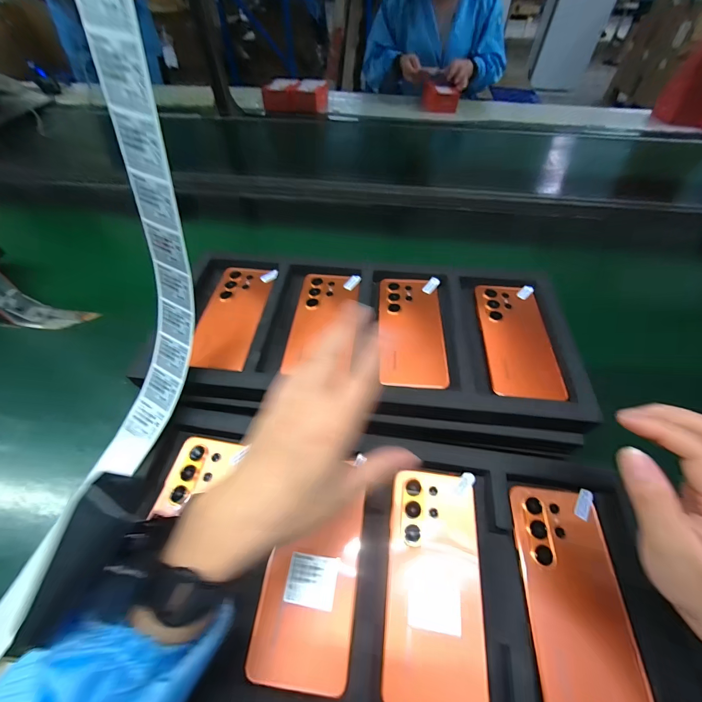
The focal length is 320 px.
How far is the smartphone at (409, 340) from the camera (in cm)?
39.9
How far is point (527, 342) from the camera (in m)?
0.387
